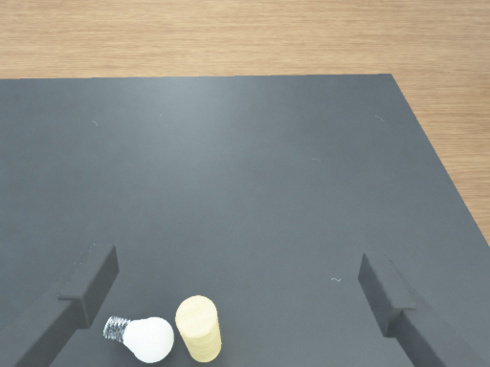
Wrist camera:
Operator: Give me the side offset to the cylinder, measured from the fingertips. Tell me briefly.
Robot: Close to 1.0 inches left.
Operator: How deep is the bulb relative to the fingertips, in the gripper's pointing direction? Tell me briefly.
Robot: 2.8 inches in the pointing direction.
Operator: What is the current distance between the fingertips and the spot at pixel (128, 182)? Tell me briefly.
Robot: approx 11.0 inches
